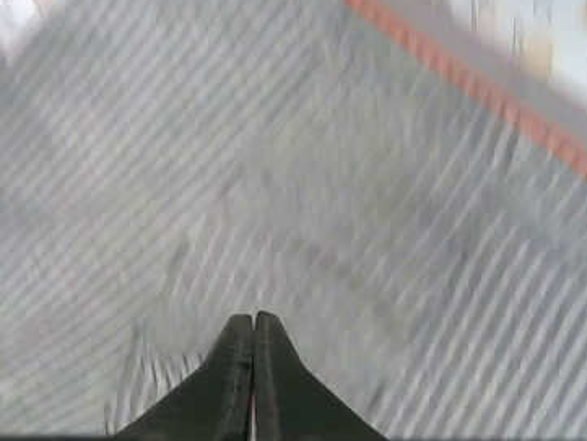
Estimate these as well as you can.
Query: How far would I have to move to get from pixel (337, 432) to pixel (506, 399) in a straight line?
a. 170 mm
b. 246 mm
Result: a
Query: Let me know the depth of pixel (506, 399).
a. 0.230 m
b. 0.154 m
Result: a
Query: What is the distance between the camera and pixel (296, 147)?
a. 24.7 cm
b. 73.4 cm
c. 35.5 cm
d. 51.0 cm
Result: a
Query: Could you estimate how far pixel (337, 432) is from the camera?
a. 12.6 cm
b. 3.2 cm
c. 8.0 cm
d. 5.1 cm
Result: c
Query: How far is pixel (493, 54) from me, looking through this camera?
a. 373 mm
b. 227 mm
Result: b
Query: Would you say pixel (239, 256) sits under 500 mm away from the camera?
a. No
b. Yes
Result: b
